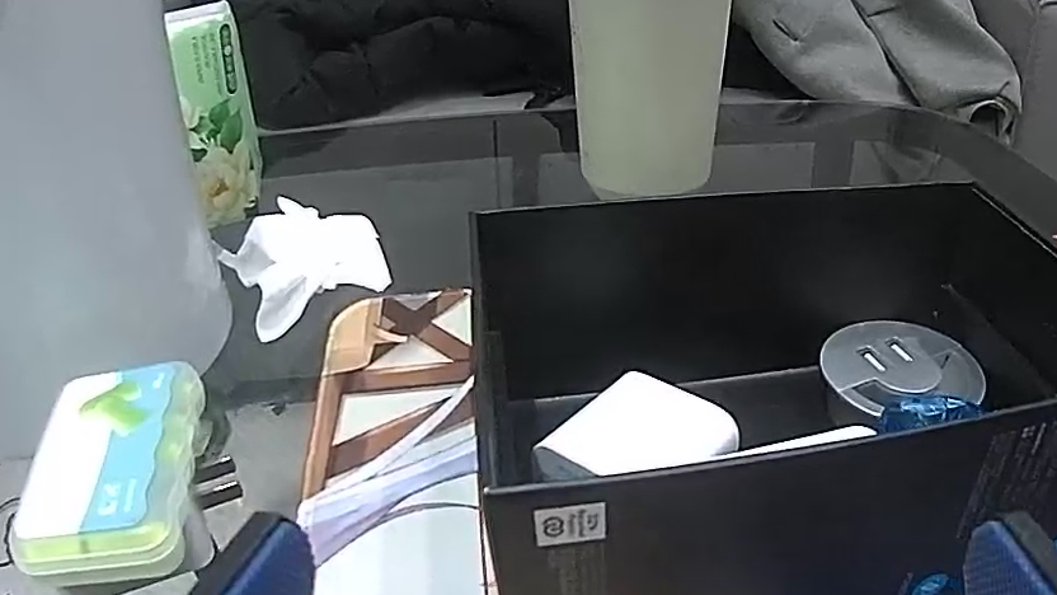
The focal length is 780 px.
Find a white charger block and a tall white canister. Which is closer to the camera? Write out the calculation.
White charger block: pixel (643, 431), depth ~ 20.6 cm
Tall white canister: pixel (14, 107), depth ~ 18.4 cm
Depths: 18.4 < 20.6
Answer: tall white canister
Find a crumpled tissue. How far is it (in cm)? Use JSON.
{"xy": [309, 257], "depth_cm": 33.0}
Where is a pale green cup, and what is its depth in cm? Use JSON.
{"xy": [649, 66], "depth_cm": 36.5}
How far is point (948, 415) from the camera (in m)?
0.214
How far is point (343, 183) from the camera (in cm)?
44.8
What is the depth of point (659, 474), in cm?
13.2
